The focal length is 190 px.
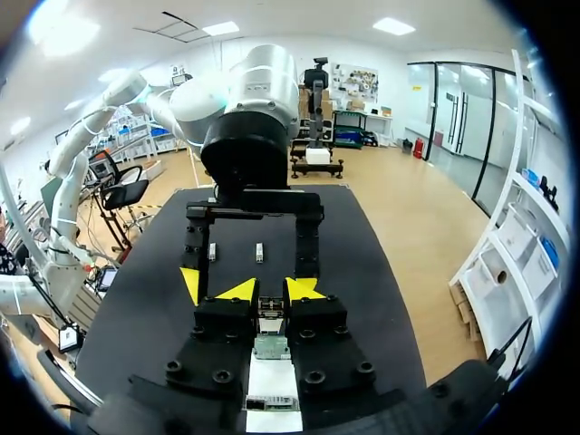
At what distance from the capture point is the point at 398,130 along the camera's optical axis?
3.774 m

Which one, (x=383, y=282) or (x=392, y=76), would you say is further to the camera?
(x=392, y=76)

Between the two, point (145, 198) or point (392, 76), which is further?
point (392, 76)

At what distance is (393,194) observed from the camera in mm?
2054

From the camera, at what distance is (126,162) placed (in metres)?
3.674

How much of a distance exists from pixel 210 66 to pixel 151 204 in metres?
2.998

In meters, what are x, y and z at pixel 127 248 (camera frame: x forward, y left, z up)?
(1.348, 1.399, -0.349)

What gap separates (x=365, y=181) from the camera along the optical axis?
233.0 centimetres

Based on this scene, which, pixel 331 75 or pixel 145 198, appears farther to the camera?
pixel 331 75

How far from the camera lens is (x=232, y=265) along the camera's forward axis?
399 millimetres

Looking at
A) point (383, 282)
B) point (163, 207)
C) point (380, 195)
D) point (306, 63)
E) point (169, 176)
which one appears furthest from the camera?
point (306, 63)

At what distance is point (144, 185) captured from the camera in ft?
4.731

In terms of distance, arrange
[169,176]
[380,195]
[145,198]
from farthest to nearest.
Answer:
[169,176], [145,198], [380,195]

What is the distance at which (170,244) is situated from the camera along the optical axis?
0.452m

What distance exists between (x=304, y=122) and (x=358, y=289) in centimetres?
287.6

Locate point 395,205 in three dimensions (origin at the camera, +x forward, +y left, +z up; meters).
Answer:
(1.872, -1.331, 0.068)

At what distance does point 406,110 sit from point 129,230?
577.5cm

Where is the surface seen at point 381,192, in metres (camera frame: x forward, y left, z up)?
(2.096, -1.277, 0.230)

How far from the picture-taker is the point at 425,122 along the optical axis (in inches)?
119.45

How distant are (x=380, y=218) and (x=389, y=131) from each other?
3.376m

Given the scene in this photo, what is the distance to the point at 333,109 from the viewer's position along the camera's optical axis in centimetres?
353.0

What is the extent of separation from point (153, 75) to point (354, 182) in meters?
4.722

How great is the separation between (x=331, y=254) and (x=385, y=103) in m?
4.684
